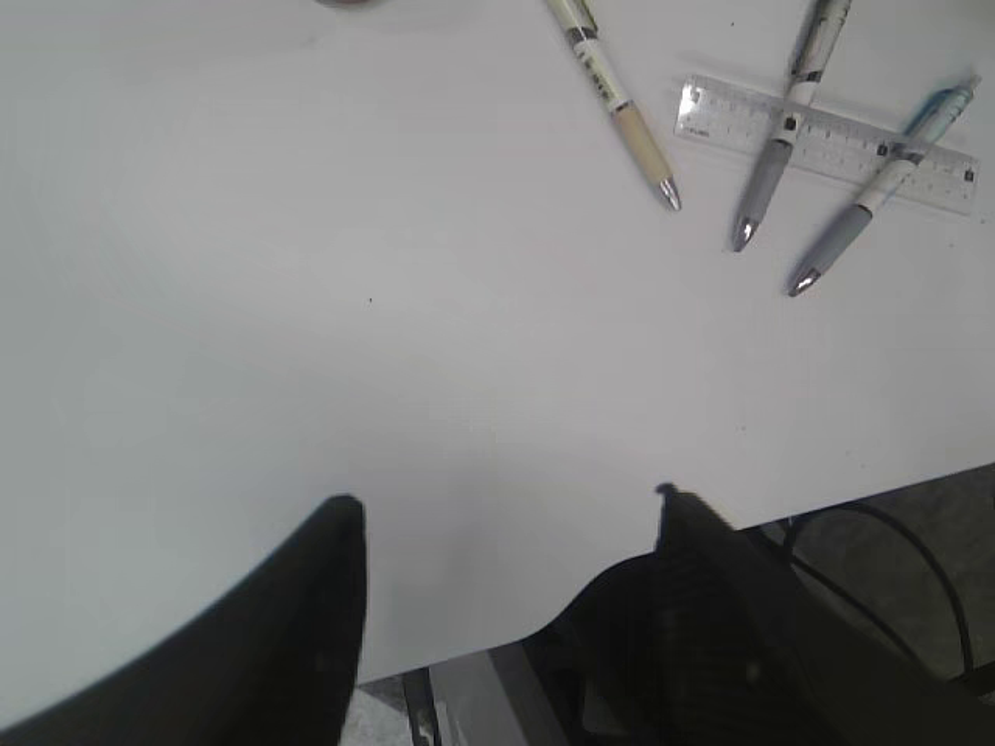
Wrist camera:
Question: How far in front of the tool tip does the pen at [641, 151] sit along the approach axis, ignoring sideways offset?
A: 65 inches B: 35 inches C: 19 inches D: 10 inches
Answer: D

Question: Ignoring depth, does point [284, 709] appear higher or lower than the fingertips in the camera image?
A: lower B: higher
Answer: A

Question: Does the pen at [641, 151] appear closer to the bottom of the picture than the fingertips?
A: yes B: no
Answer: B

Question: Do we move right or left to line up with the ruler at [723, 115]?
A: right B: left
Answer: A

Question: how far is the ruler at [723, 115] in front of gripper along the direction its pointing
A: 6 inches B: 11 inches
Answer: B

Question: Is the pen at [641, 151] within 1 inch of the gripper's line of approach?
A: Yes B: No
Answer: B

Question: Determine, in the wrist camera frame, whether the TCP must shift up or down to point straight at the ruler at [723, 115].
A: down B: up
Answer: B

